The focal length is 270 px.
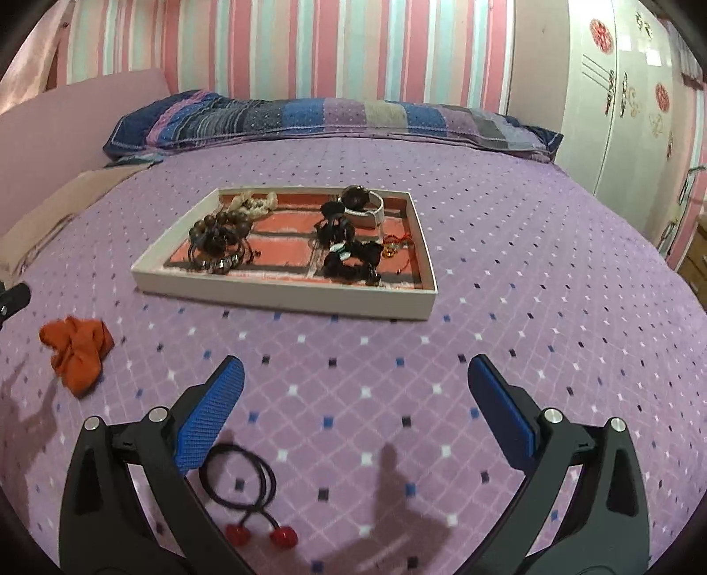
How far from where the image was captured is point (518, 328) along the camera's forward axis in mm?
241

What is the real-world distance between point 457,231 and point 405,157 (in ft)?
1.415

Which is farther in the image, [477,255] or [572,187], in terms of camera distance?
[572,187]

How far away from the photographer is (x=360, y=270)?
28.4 centimetres

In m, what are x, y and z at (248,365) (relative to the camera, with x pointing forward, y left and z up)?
(0.201, 0.083, -0.067)

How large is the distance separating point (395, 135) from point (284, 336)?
0.973m

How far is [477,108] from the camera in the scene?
54.44 inches

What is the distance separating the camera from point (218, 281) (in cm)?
23.5

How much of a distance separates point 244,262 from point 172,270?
0.103 meters

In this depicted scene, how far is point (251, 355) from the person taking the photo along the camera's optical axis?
8.22 inches

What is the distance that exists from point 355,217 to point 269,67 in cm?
156.4

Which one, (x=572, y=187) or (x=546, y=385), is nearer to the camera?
(x=546, y=385)

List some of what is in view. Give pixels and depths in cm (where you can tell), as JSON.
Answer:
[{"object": "tray", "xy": [283, 305], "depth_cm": 24.7}, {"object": "hair tie", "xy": [243, 487]}]

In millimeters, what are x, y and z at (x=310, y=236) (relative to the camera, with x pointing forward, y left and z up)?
(357, 56, 59)

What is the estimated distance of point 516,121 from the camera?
3.965 ft

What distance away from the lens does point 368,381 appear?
0.196 meters

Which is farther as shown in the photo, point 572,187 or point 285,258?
point 572,187

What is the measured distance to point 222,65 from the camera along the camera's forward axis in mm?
1168
